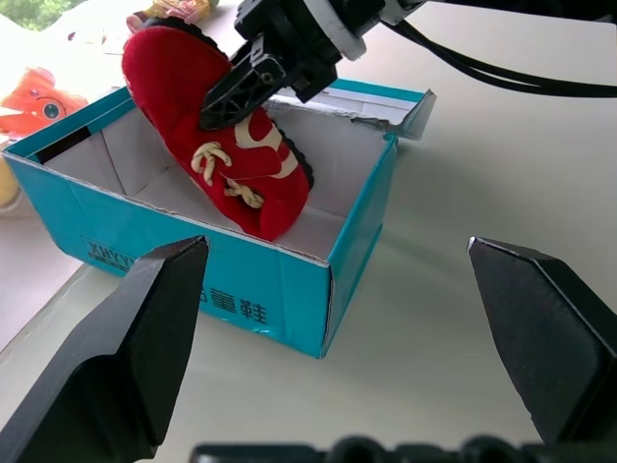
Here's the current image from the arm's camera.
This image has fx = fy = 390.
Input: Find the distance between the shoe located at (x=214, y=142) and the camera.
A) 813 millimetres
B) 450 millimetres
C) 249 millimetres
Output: C
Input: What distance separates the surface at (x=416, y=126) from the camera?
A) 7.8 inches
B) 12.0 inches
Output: B
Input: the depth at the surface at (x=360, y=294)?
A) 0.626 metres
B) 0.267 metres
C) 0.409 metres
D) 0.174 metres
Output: B
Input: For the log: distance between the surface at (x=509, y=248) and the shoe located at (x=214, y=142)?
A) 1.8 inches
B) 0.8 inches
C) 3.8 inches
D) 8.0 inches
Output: D
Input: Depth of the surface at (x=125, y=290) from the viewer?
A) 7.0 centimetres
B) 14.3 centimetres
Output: A
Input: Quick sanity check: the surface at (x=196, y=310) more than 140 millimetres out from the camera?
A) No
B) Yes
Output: A
